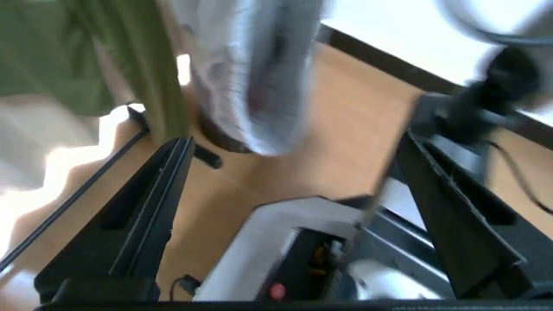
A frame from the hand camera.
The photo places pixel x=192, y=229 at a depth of 822 mm.
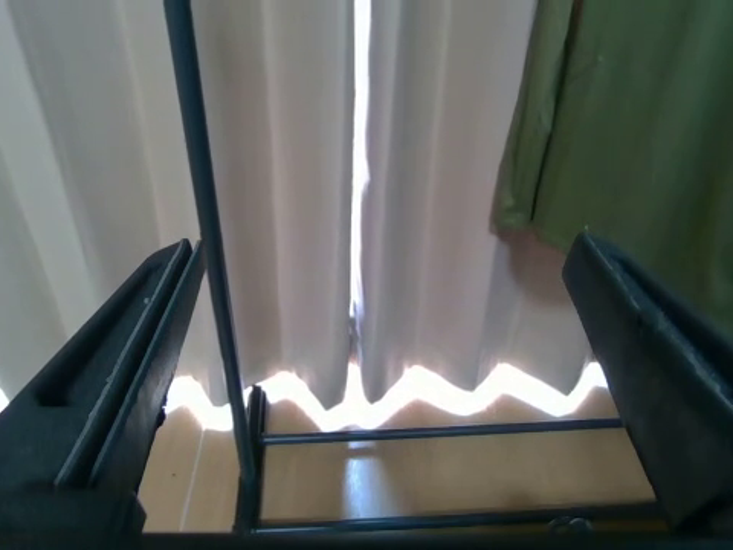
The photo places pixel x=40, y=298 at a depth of 831 mm.
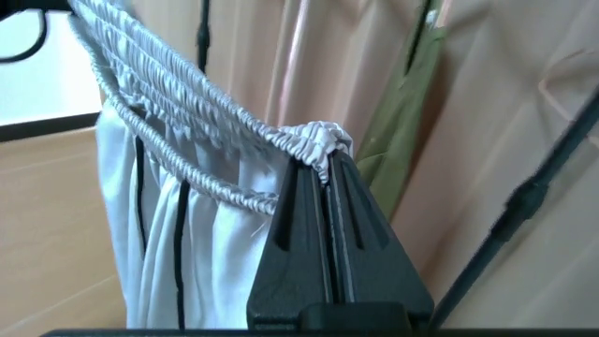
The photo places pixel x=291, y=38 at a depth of 743 mm.
